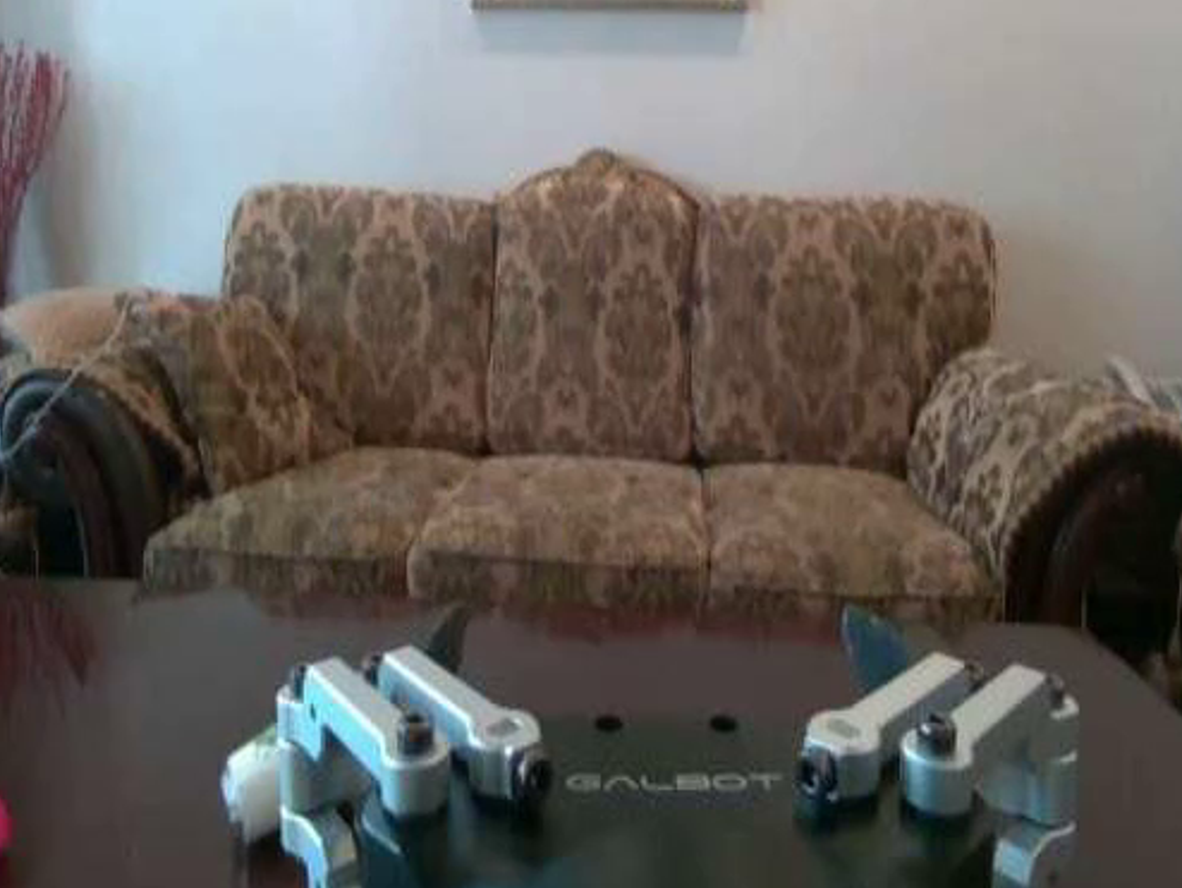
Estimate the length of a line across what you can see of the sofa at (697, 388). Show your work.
Actual span ~ 200.2 cm
Edges: (109, 353), (1164, 417)
Apparent span = sqrt((1164 - 109)**2 + (417 - 353)**2) = 1057 px
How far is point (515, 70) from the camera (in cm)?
226.5
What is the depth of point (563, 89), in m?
2.260
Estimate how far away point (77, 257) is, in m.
2.394
